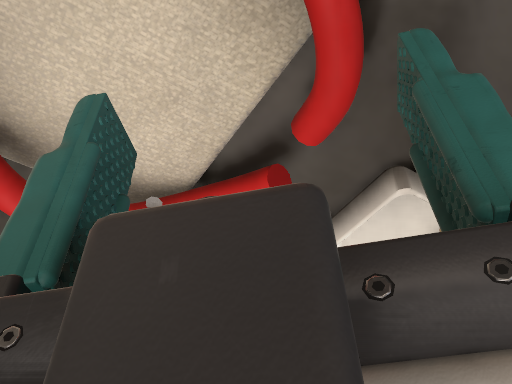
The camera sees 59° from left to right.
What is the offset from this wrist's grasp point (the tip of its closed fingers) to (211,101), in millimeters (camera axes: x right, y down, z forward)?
(-23, -15, 79)

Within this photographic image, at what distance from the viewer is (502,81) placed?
9.70 inches

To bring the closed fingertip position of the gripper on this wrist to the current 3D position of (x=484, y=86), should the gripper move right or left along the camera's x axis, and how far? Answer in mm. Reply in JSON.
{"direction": "right", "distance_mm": 57}

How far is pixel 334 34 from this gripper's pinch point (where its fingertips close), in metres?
0.048

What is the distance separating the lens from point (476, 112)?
105 millimetres

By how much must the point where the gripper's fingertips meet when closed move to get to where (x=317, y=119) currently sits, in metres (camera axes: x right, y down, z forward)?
(0.029, -0.002, 0.058)

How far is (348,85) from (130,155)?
9.5 cm

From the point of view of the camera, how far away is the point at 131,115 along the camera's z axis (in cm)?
23.9

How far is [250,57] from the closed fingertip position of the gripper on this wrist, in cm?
7.0

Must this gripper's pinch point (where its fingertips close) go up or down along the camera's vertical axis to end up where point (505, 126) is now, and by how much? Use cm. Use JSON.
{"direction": "down", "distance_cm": 1.7}

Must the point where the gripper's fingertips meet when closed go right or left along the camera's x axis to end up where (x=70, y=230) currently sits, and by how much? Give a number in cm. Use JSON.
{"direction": "left", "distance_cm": 4.5}

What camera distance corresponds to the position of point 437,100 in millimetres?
112

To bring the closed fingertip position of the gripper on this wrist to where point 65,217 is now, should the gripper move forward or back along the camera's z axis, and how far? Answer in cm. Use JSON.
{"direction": "back", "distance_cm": 4.4}

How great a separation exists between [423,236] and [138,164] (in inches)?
8.43

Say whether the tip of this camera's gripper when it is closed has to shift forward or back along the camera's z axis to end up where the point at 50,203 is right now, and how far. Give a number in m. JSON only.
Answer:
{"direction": "back", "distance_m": 0.040}

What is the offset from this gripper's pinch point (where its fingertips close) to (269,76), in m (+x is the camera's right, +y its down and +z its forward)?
(0.007, -0.025, 0.070)

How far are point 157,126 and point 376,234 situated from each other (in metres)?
0.179

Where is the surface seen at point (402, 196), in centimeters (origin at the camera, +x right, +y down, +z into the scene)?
(9.8, 0.3, 30.4)

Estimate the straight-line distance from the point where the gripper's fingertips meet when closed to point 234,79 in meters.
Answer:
0.075

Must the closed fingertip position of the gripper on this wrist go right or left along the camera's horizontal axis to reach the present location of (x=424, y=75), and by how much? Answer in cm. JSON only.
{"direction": "right", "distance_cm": 4.5}
